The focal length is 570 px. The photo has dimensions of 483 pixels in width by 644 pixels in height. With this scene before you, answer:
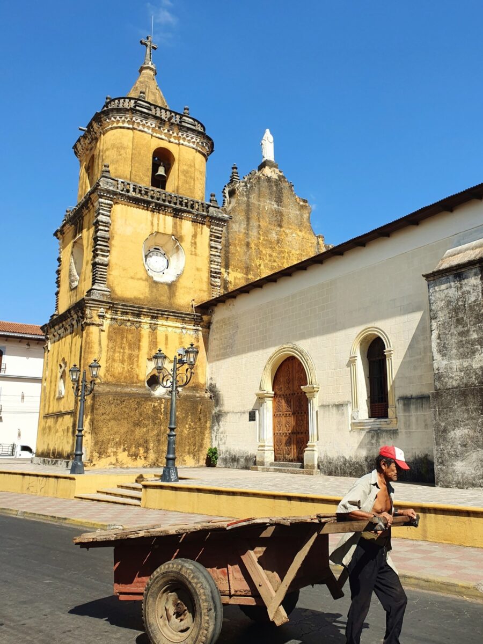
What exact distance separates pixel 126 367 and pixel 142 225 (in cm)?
568

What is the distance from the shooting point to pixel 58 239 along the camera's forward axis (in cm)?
2655

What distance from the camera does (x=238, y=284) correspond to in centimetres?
2470

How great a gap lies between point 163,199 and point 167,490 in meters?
13.6

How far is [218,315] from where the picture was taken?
75.6ft

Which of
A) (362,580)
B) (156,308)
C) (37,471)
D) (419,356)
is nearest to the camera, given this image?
(362,580)

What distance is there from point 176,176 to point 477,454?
55.1 feet

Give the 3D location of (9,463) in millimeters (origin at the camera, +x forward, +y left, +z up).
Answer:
(25500, 10338, -6337)

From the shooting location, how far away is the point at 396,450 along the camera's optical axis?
4180 mm

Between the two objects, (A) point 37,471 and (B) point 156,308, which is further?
(B) point 156,308

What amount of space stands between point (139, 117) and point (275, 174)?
7196 mm

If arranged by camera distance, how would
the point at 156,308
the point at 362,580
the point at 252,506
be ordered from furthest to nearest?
the point at 156,308 > the point at 252,506 > the point at 362,580

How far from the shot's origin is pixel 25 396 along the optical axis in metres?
42.6

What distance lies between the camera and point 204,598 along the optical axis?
4051mm

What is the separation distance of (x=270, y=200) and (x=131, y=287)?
846 cm

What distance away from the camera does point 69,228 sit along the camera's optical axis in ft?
82.4

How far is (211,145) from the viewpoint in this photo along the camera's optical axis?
82.5 ft

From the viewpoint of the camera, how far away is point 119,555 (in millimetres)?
4766

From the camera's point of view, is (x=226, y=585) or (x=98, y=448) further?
(x=98, y=448)

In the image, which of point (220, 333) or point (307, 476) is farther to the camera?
point (220, 333)

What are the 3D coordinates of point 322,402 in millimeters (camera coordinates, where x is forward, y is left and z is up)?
(17375, -2473, -2457)

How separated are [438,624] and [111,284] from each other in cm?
1827

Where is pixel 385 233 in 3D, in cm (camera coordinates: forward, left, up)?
(1568, -396, 244)
